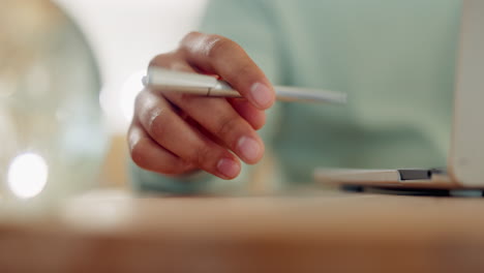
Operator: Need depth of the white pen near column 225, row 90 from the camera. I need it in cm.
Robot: roughly 51.5 centimetres
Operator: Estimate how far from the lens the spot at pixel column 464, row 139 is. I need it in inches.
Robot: roughly 22.7 inches
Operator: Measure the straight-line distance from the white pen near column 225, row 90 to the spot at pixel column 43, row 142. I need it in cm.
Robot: roughly 30.5 centimetres
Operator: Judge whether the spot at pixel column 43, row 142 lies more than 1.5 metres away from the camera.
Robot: no
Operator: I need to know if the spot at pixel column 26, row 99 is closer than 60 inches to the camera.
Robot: yes
